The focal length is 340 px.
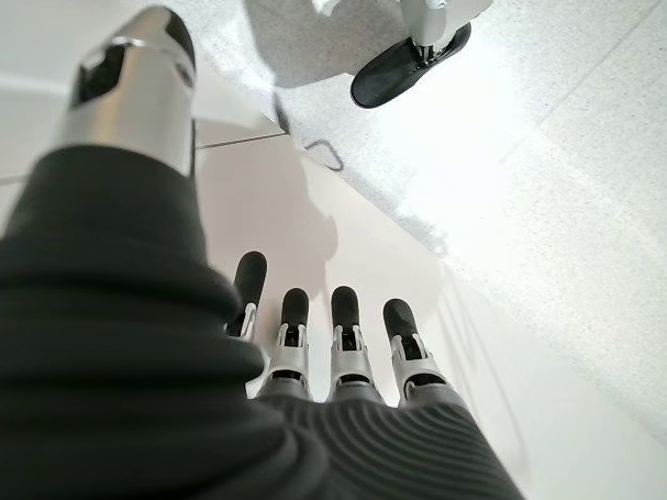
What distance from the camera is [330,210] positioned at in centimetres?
36.4

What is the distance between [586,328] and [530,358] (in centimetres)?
24.5

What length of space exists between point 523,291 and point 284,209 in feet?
1.732

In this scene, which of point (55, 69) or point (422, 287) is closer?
point (55, 69)

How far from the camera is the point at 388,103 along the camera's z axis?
22.43 inches

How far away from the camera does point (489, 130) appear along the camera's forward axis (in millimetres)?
577

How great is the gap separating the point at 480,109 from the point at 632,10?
0.226m

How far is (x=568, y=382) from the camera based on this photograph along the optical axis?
0.534 meters

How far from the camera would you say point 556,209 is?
608mm

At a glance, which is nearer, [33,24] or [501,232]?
[33,24]

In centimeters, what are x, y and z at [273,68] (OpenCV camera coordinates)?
(-10.0, -29.9, 55.7)

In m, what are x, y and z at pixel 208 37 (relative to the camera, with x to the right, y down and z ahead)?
(-0.205, -0.346, 0.545)

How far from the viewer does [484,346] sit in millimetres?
376

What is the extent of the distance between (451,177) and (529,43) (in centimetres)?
21.5

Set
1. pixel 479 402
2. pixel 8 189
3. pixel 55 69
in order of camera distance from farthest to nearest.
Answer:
pixel 479 402, pixel 55 69, pixel 8 189

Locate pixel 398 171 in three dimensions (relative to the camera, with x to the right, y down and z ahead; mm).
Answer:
(110, -135, 603)

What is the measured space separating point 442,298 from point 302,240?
0.705 feet

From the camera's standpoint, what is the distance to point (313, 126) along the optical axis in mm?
584

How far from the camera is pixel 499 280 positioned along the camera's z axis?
0.643 meters

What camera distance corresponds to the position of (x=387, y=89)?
541 mm

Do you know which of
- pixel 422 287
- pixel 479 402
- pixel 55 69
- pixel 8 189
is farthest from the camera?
pixel 422 287

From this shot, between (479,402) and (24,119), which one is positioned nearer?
(24,119)

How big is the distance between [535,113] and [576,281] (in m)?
0.287
